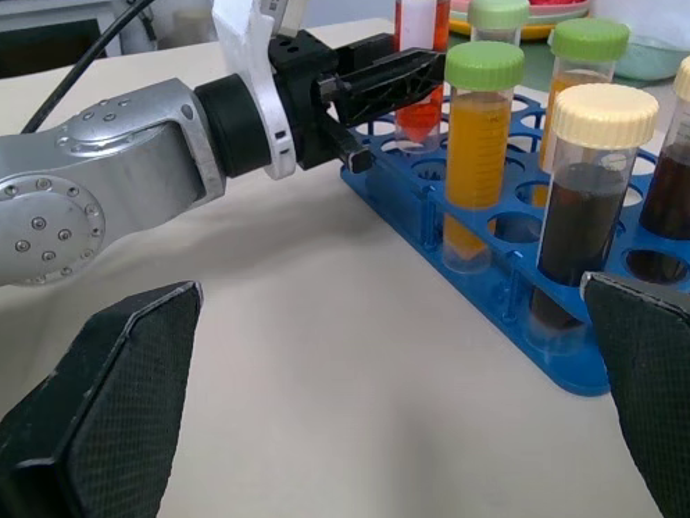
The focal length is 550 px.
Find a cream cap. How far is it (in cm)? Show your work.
Position in the image: (600, 115)
Opposite edges: (555, 112), (656, 121)
Span in the image = sqrt((656 - 555)^2 + (121 - 112)^2) = 101 px
True span: about 3.3 cm
Depth = focal length * true span / span in the image = 550 * 3.3 / 101 = 18.0 cm
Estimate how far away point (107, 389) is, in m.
0.064
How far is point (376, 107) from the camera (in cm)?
28.5
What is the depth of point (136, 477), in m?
0.070
